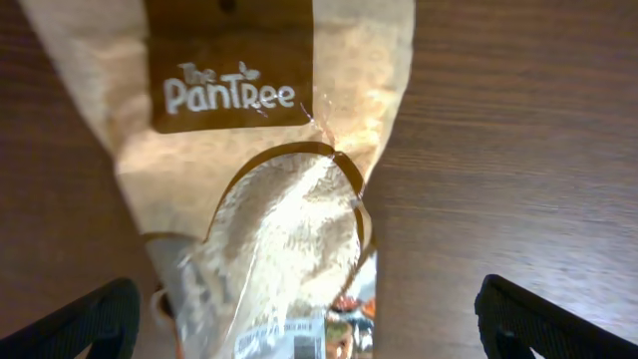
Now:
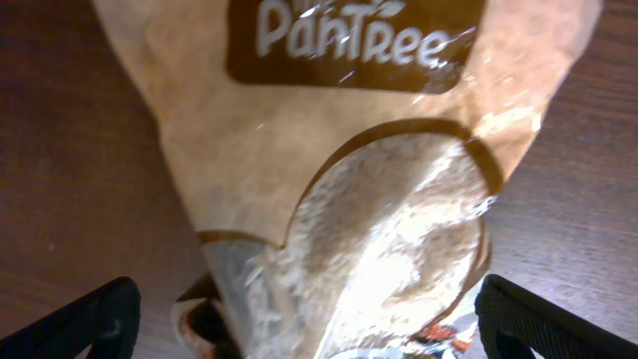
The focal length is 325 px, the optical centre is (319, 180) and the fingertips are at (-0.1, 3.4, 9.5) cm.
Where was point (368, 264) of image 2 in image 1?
[277, 251]
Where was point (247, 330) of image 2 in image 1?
[181, 301]
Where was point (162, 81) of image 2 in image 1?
[115, 134]
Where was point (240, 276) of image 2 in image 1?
[174, 263]
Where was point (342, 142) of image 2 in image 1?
[242, 164]
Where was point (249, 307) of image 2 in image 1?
[184, 285]
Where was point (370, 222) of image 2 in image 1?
[264, 218]
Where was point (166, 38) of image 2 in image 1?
[114, 108]
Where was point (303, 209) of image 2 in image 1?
[221, 214]
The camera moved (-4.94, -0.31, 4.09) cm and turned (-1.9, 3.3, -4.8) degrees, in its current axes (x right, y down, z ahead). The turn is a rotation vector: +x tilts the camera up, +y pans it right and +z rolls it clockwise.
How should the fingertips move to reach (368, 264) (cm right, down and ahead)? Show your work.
In image 1: (277, 251)
Lens distortion: small
Corrected for the turn = (277, 251) rotated by (1.9, -3.3, 4.8) degrees = (253, 236)
Parallax in x = 253 − 368 = -115 px
Pixels from centre = 253 − 319 = -66 px
Depth = (focal length × move right − pixels from centre × move ahead) / parallax = (325 × (-4.94) − (-66) × 4.09) / (-115) = (-1605.5 − (-269.94)) / (-115) = -1335.56 / (-115) = 11.6 cm
Right of the camera = (x − centre x) × depth / focal length = (368 − 319) × 11.6 / 325 = 1.7 cm
Down from the camera = (y − centre y) × depth / focal length = (264 − 180) × 11.6 / 325 = 3.0 cm
Offset = (right, down, depth) − fingertips = (1.7, 3.0, 11.6) − (-0.1, 3.4, 9.5) = (1.8, -0.4, 2.1) cm
Would the fingertips close on that exact spot? no
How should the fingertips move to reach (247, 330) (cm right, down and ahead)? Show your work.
In image 1: (181, 301)
Lens distortion: small
Corrected for the turn = (181, 301) rotated by (1.9, -3.3, 4.8) degrees = (151, 279)
Parallax in x = 151 − 247 = -96 px
Pixels from centre = 151 − 319 = -168 px
Depth = (focal length × move right − pixels from centre × move ahead) / parallax = (325 × (-4.94) − (-168) × 4.09) / (-96) = (-1605.5 − (-687.12)) / (-96) = -918.38 / (-96) = 9.6 cm
Right of the camera = (x − centre x) × depth / focal length = (247 − 319) × 9.6 / 325 = -2.1 cm
Down from the camera = (y − centre y) × depth / focal length = (330 − 180) × 9.6 / 325 = 4.4 cm
Offset = (right, down, depth) − fingertips = (-2.1, 4.4, 9.6) − (-0.1, 3.4, 9.5) = (-2.0, 1.0, 0.1) cm
Would the fingertips close on that exact spot? maybe
